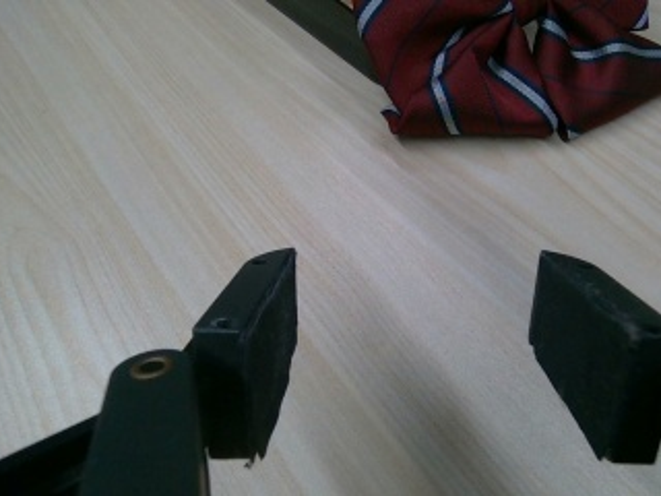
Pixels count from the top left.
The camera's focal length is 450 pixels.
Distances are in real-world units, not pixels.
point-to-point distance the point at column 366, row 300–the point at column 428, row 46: 10.5 centimeters
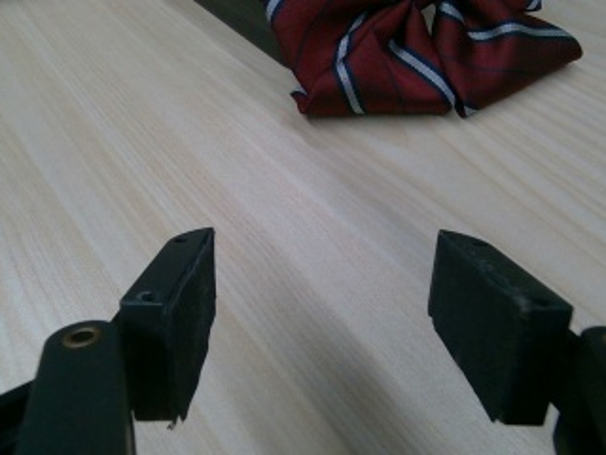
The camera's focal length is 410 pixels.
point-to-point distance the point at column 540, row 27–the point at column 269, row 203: 14.5 centimeters
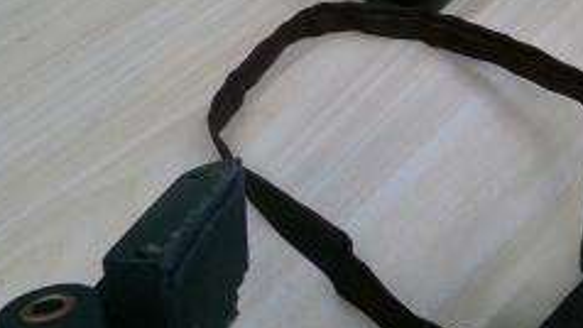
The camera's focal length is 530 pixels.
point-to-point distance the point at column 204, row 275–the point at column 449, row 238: 10.2 centimeters
